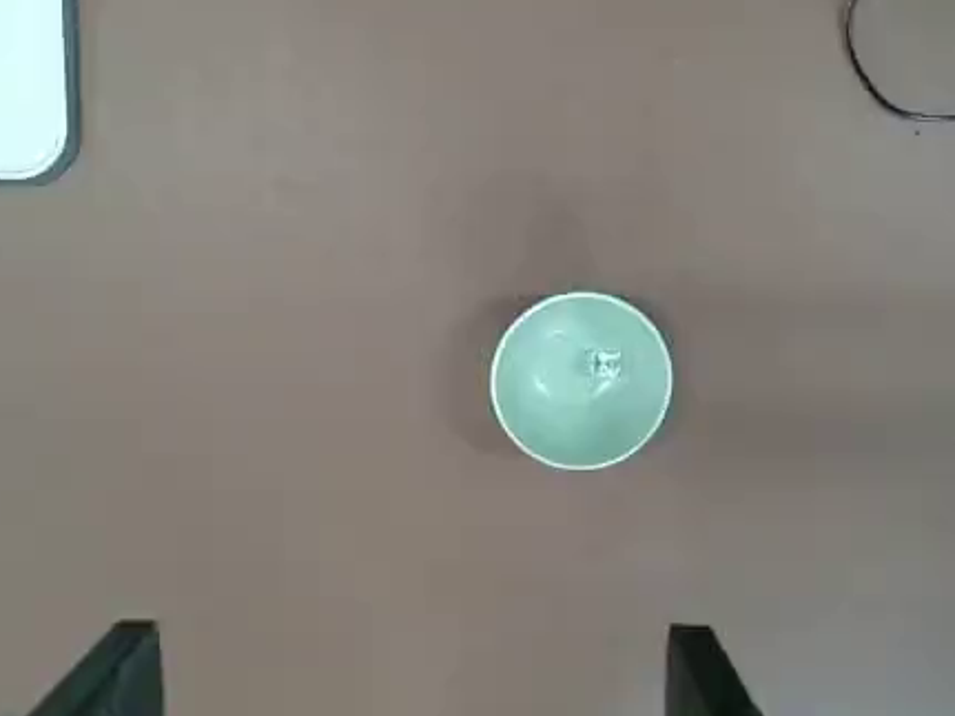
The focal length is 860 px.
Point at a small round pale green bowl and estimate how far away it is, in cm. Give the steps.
Position in the image: (581, 371)
Endpoints: (490, 381), (672, 381)
Size in pixels = 672 - 490 = 182 px
Physical size ≈ 12.5 cm
Distance = focal length · physical size / size in pixels = 860 · 12.5 / 182 = 59.1 cm
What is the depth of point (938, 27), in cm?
58.2
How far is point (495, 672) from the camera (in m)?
0.665
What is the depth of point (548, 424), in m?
0.608
